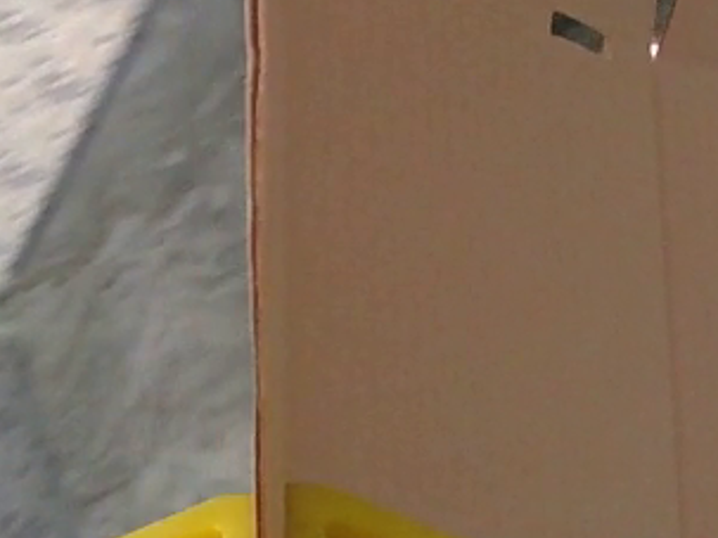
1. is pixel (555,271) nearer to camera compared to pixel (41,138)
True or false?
true
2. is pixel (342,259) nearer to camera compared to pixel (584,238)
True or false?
true
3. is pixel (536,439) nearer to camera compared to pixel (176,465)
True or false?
true
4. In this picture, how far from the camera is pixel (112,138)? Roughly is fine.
78cm
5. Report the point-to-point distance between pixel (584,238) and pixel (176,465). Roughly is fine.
60cm
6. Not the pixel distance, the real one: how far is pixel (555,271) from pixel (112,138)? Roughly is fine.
67cm
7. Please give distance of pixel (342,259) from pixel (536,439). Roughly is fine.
5cm
